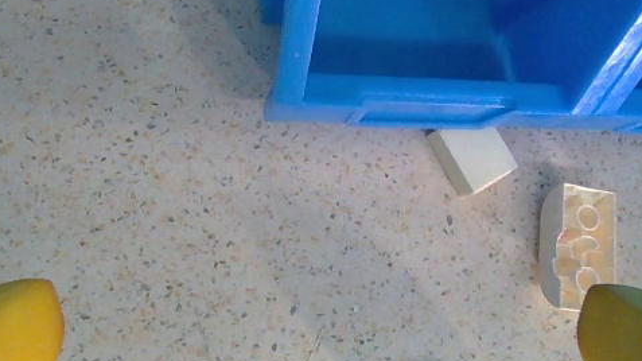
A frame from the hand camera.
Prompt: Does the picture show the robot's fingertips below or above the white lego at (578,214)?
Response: Below

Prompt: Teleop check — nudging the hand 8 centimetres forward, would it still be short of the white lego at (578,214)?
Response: Yes

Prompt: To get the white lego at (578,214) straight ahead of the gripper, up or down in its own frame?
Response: Down

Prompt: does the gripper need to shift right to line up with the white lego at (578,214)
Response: Yes

